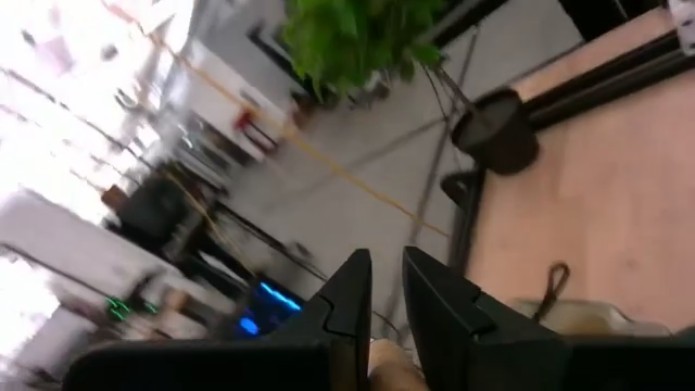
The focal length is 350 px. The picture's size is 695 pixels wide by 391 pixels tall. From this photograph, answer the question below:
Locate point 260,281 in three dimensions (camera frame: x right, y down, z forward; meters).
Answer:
(-0.639, 0.583, 2.489)

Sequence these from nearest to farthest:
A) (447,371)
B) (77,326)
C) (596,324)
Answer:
(447,371), (596,324), (77,326)

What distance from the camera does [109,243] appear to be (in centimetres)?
297.7

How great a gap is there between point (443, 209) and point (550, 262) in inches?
67.97

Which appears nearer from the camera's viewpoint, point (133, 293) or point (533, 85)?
point (533, 85)

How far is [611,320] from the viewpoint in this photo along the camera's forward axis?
21.5cm

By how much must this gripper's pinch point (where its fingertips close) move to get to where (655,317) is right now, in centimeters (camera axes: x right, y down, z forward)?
(26.1, 8.6, 19.9)

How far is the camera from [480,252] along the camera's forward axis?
0.510 metres

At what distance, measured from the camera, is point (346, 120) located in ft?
16.488

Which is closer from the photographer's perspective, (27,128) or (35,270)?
(35,270)

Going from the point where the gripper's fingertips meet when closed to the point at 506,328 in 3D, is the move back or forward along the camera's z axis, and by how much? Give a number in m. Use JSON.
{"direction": "back", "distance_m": 0.050}

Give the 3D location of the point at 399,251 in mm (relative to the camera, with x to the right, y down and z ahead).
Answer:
(307, 327, 2215)

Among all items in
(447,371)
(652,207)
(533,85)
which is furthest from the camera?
(533,85)

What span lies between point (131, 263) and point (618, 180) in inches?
136.84

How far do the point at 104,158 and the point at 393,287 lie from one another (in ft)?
11.268

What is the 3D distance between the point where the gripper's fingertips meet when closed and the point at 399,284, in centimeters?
199.5

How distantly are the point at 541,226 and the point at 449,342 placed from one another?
17.78 inches

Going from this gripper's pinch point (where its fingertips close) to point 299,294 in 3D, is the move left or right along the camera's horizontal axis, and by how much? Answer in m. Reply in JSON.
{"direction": "left", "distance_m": 0.432}

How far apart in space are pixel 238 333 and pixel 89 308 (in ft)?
5.564

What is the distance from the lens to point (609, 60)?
0.519 metres

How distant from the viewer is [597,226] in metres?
0.399

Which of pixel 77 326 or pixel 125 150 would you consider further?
pixel 125 150

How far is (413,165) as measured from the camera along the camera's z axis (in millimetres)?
2730

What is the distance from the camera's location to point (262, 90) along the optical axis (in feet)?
18.853

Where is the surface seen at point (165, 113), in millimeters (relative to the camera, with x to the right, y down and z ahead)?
(-2202, -1025, 4166)

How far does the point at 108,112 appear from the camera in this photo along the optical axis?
381.1cm

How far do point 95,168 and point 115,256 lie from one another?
1212 mm
